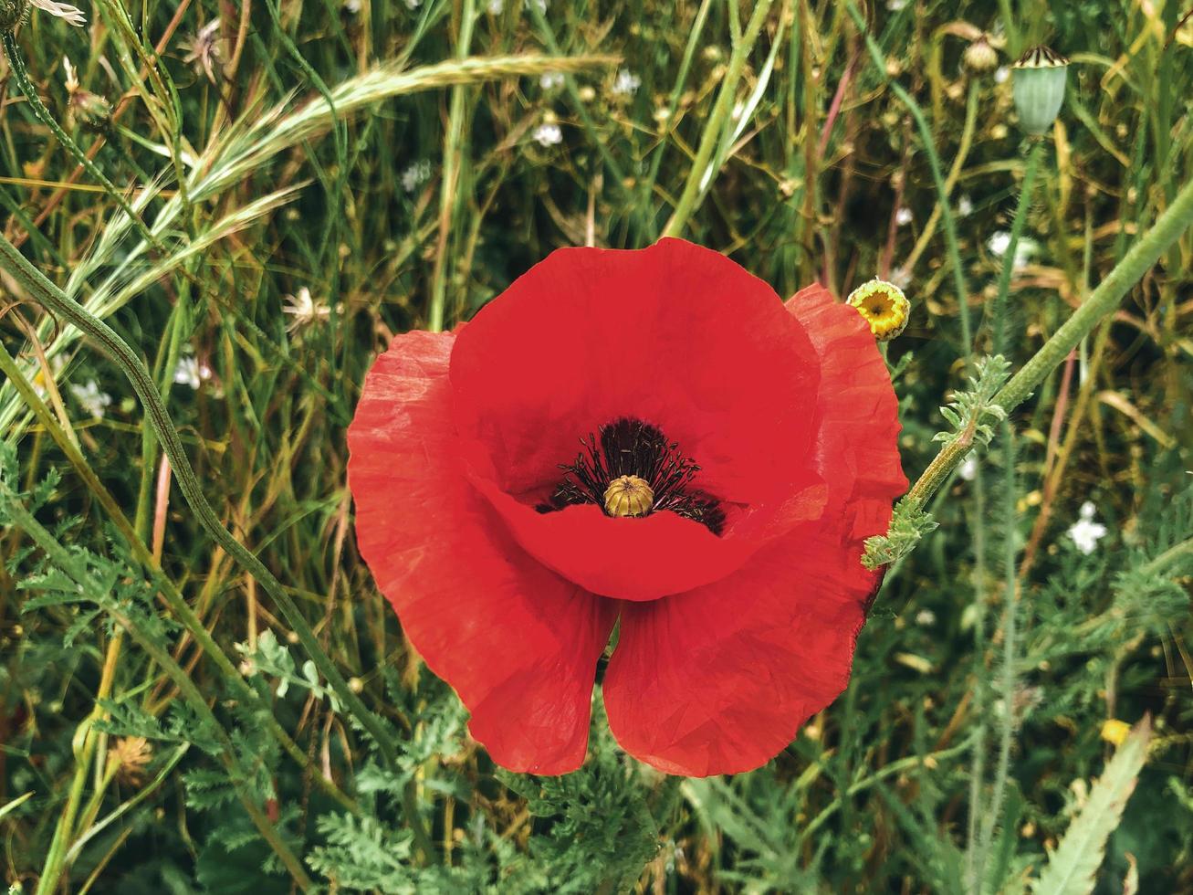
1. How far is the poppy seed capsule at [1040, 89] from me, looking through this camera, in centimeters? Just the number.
24.3
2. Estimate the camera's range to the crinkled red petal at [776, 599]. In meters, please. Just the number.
0.217
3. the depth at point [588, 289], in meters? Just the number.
0.235
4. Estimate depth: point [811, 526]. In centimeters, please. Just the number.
21.6
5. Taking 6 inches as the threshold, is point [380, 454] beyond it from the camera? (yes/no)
yes
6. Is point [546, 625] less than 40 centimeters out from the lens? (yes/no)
yes
